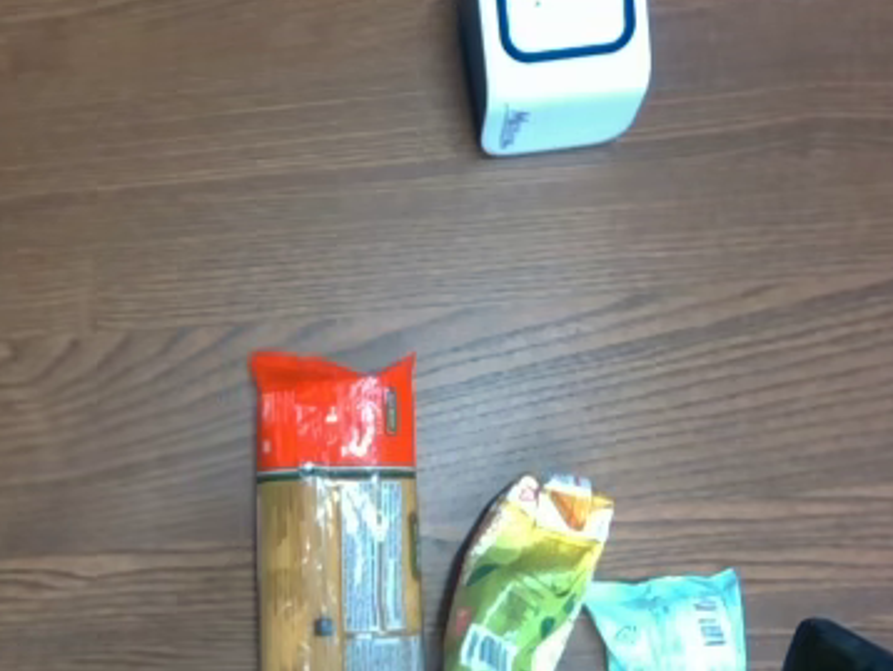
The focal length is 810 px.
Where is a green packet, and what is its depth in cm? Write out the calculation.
Pixel: (540, 537)
Edge pixels: (458, 584), (572, 627)
Apparent size = sqrt((572 - 458)**2 + (627 - 584)**2) = 122 px
Actual size ~ 5.9 cm
Depth = focal length * actual size / apparent size = 810 * 5.9 / 122 = 39.2 cm
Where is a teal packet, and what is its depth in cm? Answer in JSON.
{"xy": [667, 617], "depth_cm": 41.6}
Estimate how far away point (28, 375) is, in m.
0.47
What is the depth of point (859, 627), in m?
0.43
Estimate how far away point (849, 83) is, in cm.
49.2
